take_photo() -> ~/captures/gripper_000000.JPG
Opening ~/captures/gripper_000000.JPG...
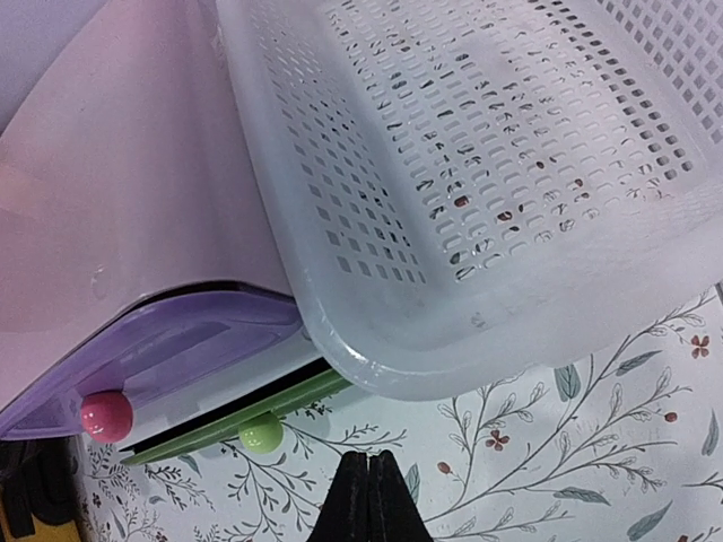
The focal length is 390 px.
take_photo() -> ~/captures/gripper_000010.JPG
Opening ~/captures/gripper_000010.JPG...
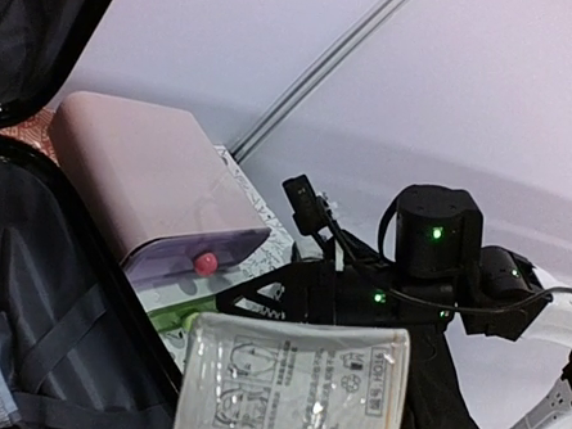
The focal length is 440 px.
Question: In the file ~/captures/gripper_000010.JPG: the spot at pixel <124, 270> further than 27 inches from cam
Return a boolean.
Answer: false

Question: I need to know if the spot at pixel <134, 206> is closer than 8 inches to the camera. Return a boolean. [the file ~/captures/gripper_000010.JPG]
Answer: false

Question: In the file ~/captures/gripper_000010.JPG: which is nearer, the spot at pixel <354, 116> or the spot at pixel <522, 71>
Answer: spot at pixel <522, 71>

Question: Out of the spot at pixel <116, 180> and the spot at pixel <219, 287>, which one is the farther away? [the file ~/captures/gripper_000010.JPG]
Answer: spot at pixel <219, 287>

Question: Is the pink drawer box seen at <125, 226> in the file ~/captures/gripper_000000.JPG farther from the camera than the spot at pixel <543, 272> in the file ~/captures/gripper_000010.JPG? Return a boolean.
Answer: false

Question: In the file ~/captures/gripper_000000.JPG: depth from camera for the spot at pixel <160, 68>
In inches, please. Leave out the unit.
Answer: 4.7

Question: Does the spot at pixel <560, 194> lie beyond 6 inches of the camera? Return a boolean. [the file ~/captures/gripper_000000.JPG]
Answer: true

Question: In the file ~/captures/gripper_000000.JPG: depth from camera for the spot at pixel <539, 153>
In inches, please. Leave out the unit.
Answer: 8.0

